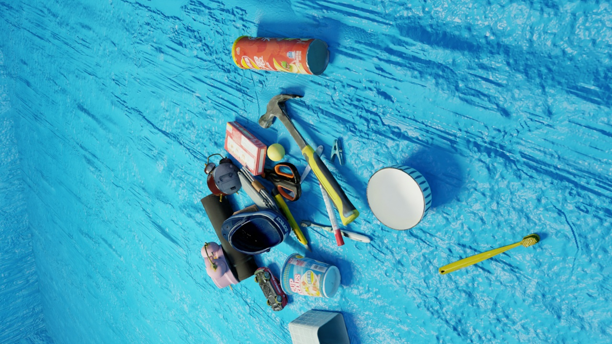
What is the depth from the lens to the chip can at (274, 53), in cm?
90.0
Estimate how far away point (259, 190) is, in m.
1.038
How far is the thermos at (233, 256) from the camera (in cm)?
119.0
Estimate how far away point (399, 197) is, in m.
0.753
